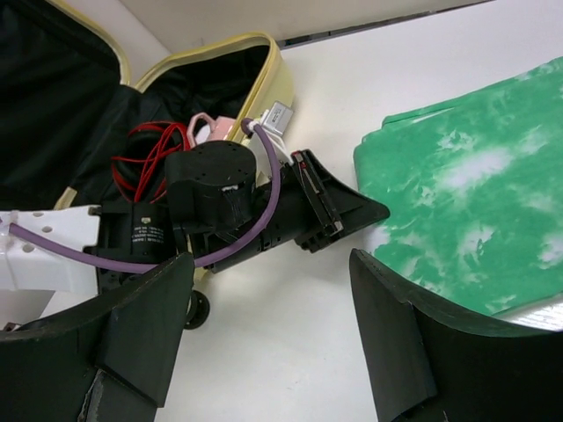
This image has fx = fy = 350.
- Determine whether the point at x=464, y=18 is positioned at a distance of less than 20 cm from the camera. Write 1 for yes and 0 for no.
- 0
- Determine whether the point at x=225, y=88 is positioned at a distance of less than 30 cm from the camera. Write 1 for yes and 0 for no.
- 0
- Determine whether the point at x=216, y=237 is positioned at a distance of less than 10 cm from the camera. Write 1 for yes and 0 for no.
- 0
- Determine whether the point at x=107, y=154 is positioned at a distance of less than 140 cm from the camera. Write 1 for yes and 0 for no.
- 1
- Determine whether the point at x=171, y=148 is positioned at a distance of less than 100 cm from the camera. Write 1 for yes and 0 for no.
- 1
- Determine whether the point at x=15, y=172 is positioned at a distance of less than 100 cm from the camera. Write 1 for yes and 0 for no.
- 1
